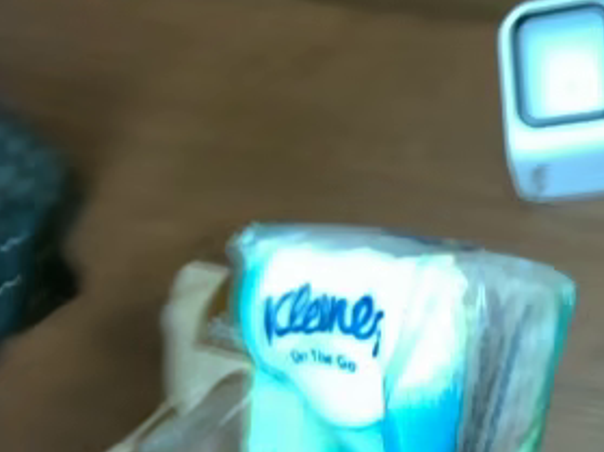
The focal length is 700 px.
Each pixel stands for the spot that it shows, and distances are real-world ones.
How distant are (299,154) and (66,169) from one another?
0.819ft

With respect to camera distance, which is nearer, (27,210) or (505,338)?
(505,338)

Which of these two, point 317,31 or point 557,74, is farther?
point 317,31

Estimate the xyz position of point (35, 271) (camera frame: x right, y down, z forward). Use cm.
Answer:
(-12.5, 2.3, 37.0)

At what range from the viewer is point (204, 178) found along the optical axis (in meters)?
0.68

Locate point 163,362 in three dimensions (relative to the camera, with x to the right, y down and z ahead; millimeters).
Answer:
(-111, 114, 608)

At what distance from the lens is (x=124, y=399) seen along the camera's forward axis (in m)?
0.61

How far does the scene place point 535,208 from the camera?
510mm

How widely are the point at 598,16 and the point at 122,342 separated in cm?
46.4

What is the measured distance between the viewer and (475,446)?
89 mm

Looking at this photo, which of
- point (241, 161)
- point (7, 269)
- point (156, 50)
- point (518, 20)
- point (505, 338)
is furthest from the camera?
point (156, 50)

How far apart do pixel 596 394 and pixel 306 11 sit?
47.3 cm

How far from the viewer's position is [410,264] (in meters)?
0.09

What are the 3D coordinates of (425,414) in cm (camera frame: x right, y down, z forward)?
(1.5, 2.3, 8.4)

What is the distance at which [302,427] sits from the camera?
107 mm

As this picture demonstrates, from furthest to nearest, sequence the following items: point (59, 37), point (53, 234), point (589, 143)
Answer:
1. point (59, 37)
2. point (53, 234)
3. point (589, 143)

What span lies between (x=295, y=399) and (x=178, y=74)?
2.270 ft

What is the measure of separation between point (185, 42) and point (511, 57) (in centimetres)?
40.8

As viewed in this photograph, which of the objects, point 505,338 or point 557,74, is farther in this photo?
point 557,74

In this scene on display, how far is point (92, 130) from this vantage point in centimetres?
78.4

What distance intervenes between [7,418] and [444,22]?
1.706 feet

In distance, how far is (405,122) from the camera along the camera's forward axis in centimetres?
60.4

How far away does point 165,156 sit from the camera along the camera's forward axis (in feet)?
2.36
